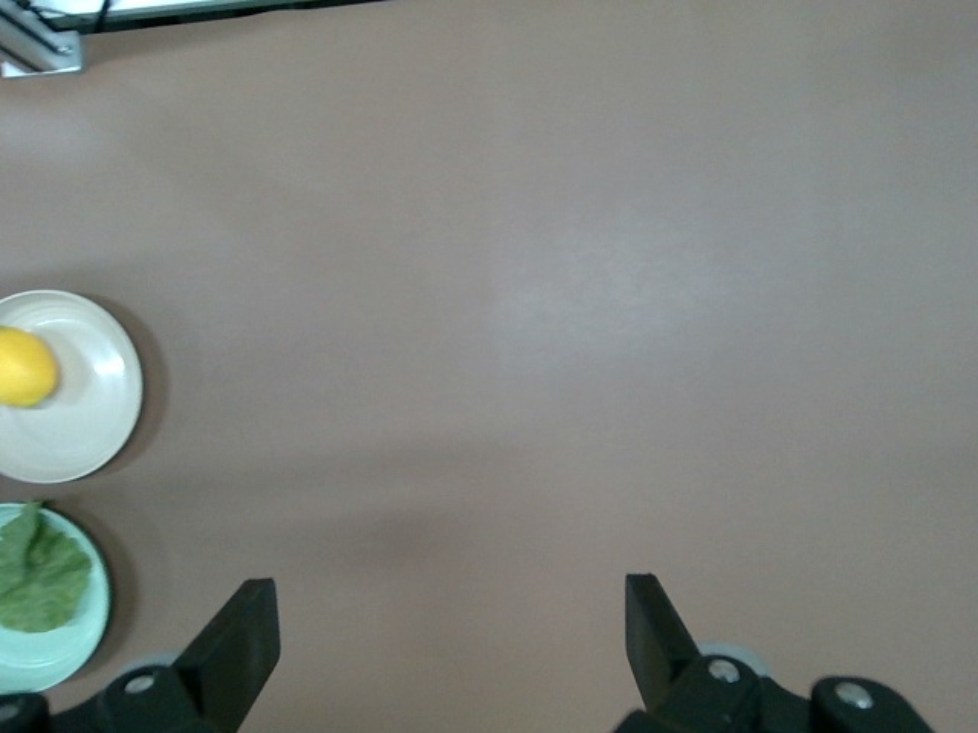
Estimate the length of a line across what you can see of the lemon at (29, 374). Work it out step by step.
True span ≈ 7.3 cm
Opposite edges: (29, 333), (29, 406)
Apparent span = 406 - 333 = 73 px
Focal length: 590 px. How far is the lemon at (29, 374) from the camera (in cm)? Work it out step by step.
Distance from the camera = focal length × true span / apparent span = 590 × 7.3 / 73 = 59.0 cm
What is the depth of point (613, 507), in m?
0.610
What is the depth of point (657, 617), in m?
0.124
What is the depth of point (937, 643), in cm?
60.4
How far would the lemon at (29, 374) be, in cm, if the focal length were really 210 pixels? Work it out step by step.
Distance from the camera = focal length × true span / apparent span = 210 × 7.3 / 73 = 21.0 cm
